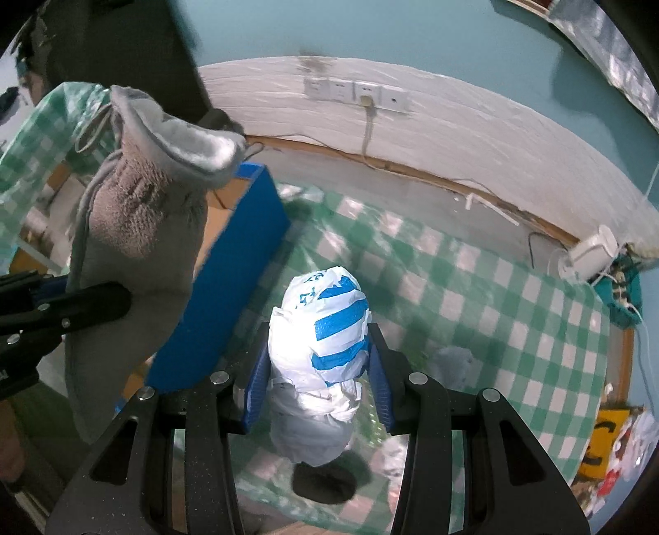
what depth is the surface at x=428, y=177 at
In cm, please.
approximately 81 cm
what depth is the green checked tablecloth at x=494, y=296 at
In cm, please.
approximately 28 cm
what depth is the surface at x=516, y=403 at
In cm, please.
approximately 22 cm
what depth is the surface at x=380, y=351 at
In cm, please.
approximately 9 cm
what depth is the surface at x=310, y=323 at
In cm, please.
approximately 9 cm
what depth is the surface at x=206, y=387 at
In cm, please.
approximately 7 cm
Depth reading at the surface at x=461, y=150, in cm?
approximately 66 cm
